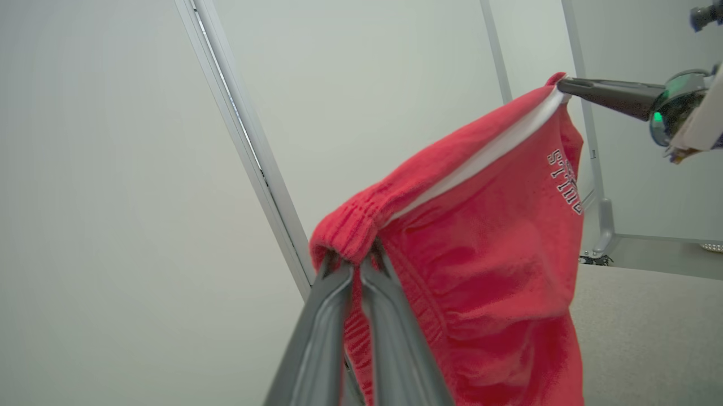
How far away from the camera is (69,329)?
0.444 metres

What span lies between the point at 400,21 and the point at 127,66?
2.455ft

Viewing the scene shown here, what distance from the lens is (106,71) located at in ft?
1.553

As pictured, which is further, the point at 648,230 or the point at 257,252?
the point at 648,230

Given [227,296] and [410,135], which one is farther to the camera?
[410,135]

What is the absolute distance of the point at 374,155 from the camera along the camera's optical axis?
0.812 meters

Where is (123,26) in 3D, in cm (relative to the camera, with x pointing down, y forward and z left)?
(-35.1, 48.5, 44.2)

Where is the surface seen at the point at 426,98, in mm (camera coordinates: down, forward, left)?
(-392, 931, -215)

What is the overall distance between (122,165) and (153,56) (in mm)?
219

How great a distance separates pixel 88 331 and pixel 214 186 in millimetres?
336

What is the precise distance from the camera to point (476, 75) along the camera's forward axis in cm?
108.5

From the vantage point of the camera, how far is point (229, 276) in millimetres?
596

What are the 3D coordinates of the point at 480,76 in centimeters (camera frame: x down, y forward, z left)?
(-55.6, 109.8, -47.2)

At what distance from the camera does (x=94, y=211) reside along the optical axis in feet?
1.531

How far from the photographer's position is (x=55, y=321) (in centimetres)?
43.4

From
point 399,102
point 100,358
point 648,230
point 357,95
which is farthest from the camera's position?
point 648,230

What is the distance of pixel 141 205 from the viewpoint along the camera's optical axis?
0.508 m

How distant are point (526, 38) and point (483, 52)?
17.4 centimetres

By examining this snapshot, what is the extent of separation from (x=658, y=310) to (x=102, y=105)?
3.357 feet

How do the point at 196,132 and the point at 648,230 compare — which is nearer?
the point at 196,132

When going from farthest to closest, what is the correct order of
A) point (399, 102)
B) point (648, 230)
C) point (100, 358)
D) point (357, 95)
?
point (648, 230)
point (399, 102)
point (357, 95)
point (100, 358)

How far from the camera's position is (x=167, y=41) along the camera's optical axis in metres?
0.526

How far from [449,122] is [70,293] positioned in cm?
108.4
